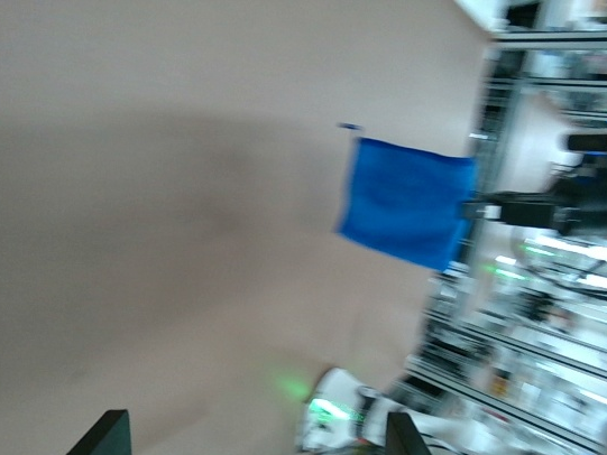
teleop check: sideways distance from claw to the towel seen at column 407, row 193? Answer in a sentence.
Relative to the jaws, the side-to-side position of the towel seen at column 407, row 193 is 163 mm right.

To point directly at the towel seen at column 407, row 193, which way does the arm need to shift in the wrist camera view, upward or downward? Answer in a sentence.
To point straight at the towel seen at column 407, row 193, the robot's hand shifts in its camera picture up.

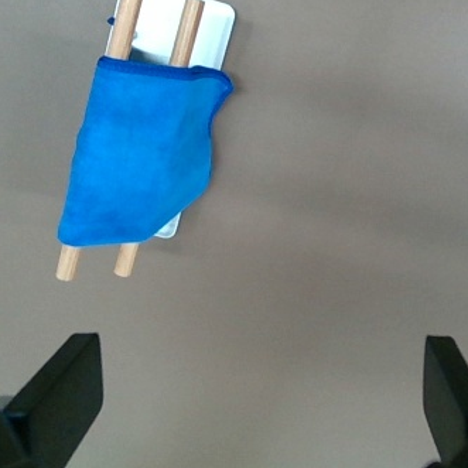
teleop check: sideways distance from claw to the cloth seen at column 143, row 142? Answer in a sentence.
Relative to the jaws, the side-to-side position of the cloth seen at column 143, row 142 is 109 mm left.

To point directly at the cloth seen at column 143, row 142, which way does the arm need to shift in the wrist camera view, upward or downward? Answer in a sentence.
To point straight at the cloth seen at column 143, row 142, the robot's hand shifts in its camera picture up.

